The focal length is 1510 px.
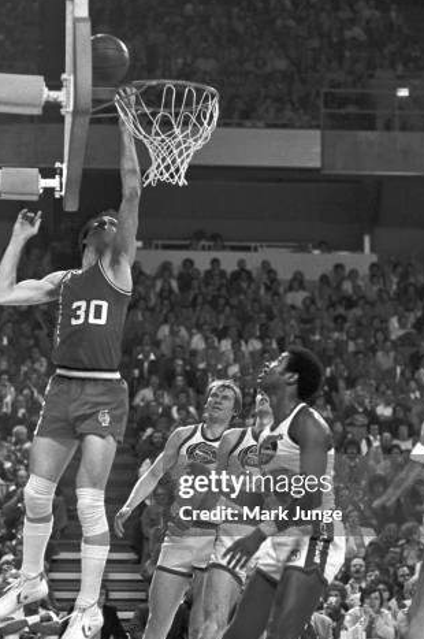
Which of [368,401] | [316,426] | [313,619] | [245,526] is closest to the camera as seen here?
[316,426]

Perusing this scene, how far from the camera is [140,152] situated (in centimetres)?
2416

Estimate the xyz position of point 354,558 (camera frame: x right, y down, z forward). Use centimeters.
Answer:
(164, 274, 1722)

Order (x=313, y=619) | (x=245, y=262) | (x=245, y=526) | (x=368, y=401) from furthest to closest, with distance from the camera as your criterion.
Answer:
1. (x=245, y=262)
2. (x=368, y=401)
3. (x=313, y=619)
4. (x=245, y=526)

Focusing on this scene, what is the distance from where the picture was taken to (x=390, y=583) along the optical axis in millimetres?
17130

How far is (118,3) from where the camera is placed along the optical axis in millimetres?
29977

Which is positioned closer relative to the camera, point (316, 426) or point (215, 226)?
point (316, 426)

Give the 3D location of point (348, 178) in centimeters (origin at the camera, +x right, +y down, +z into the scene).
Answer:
(272, -281, 3014)

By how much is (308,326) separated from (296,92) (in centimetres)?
549

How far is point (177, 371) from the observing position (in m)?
22.2

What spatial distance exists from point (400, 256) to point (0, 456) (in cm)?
1458

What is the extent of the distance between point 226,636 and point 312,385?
1.57m

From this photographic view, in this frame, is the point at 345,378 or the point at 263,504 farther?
the point at 345,378

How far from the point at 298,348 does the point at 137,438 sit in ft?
40.7

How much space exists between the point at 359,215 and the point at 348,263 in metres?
2.27

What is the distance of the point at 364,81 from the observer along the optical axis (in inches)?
1121

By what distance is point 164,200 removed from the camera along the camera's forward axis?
31.7m

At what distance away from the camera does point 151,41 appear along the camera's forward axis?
29088mm

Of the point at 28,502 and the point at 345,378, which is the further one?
the point at 345,378

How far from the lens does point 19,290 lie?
958 centimetres

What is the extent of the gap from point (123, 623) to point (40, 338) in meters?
6.27

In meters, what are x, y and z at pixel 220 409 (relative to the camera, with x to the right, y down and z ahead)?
(0.06, 0.65, 10.85)

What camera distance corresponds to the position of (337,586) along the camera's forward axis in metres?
17.1
